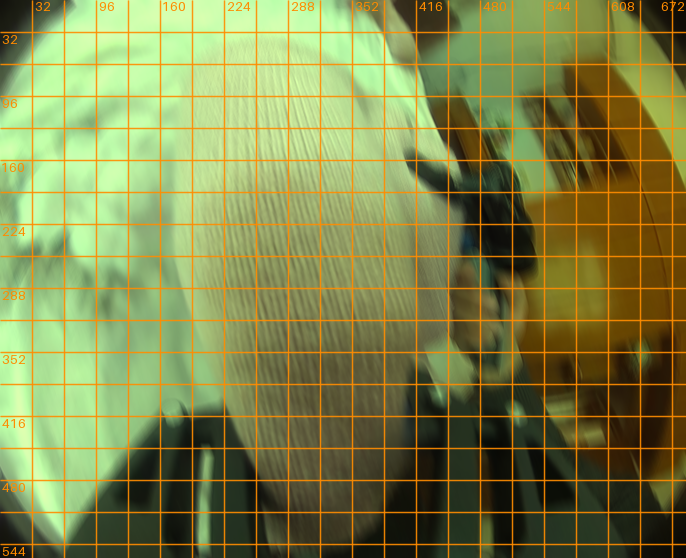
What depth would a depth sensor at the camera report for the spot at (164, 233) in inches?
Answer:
Around 4.3 inches.
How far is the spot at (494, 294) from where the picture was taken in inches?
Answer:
Around 8.3 inches.
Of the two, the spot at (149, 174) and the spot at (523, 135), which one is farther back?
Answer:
The spot at (523, 135).
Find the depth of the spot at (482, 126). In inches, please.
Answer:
Around 70.0 inches.
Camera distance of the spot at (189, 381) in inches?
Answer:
Around 4.0 inches.
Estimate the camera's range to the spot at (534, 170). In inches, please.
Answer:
Around 74.8 inches.
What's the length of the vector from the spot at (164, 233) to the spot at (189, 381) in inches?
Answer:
Around 2.9 inches.
